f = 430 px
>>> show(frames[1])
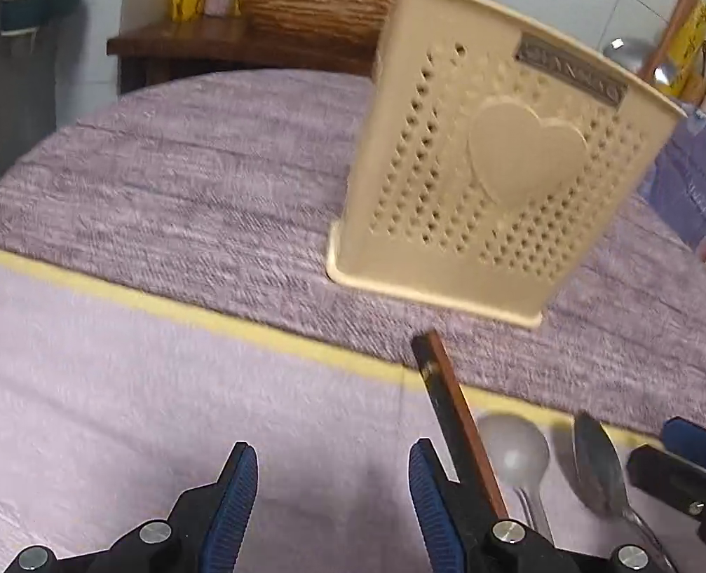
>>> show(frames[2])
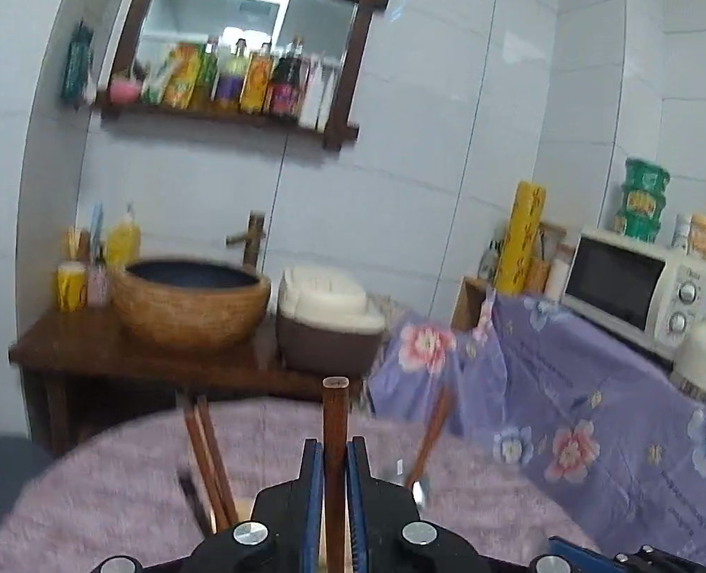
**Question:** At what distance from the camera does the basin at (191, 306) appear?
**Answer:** Its depth is about 81.3cm.

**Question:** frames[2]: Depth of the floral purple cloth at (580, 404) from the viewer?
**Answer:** Approximately 87.9cm.

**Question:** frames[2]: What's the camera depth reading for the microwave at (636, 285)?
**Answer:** Its depth is about 90.8cm.

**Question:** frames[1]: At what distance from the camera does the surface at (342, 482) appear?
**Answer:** The surface at (342, 482) sits about 14.5cm away.

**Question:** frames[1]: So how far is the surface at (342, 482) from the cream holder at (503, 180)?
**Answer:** I get 14.2cm.

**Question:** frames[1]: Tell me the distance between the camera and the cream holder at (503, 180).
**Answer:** Roughly 17.9cm from the viewpoint.

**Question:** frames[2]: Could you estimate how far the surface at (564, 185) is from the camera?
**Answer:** Around 130.5cm.

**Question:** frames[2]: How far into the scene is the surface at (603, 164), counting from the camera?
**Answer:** 114.6cm.

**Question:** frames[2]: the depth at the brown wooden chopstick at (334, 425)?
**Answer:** I'd estimate 11.4cm.

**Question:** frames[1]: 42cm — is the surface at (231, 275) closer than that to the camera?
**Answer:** yes

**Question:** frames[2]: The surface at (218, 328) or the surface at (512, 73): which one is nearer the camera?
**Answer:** The surface at (218, 328), I think.

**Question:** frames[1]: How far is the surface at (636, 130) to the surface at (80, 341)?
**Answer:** roughly 26.1cm

